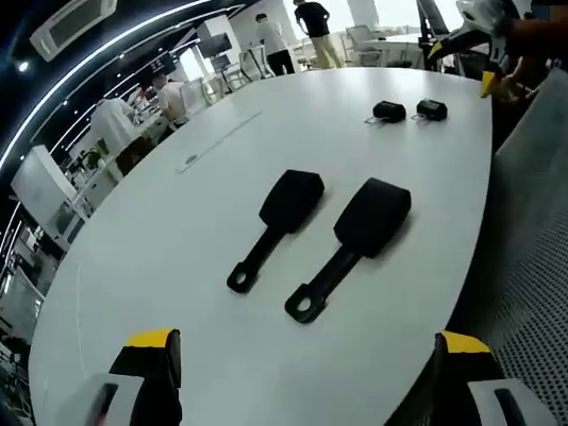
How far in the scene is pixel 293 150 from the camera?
0.377 meters

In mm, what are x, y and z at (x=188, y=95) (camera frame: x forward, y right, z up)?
(1897, -973, 1179)

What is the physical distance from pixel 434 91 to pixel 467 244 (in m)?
0.423

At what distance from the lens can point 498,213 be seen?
17.4cm

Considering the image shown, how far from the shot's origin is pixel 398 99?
397 mm

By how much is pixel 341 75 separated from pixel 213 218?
61.2cm

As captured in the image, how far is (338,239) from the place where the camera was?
20.5 centimetres

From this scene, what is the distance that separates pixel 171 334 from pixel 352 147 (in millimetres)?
328

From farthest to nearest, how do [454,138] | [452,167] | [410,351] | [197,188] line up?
[197,188] → [454,138] → [452,167] → [410,351]

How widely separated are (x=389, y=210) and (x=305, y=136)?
25.2cm

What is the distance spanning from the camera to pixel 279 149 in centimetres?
39.7

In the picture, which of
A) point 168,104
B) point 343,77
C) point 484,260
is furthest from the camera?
point 168,104

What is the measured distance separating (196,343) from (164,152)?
719 millimetres

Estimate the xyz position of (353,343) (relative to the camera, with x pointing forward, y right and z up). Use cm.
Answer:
(15.4, 5.5, -10.6)

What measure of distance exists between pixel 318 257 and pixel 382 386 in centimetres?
13.8

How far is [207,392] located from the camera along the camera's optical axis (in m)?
0.160

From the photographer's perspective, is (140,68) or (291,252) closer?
(291,252)

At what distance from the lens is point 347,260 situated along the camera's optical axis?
0.652 feet

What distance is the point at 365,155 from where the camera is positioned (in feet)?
0.994

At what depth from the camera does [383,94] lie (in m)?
0.435

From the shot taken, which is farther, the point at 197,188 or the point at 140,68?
the point at 140,68

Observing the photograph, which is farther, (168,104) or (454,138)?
(168,104)

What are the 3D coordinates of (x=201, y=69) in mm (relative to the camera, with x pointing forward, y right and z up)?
(3493, -1640, 2749)
